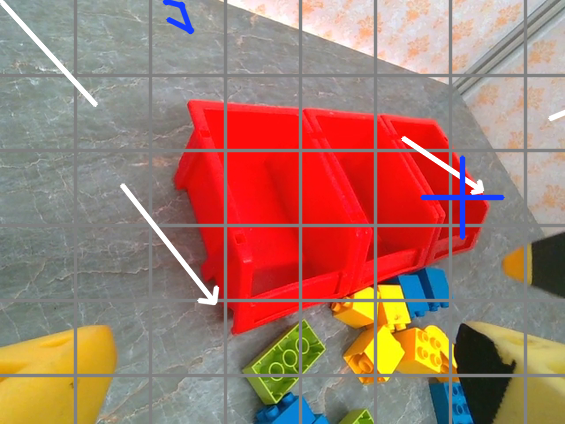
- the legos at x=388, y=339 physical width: 0.048 m
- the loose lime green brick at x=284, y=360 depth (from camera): 0.281 m
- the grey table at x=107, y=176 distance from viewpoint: 0.295 m
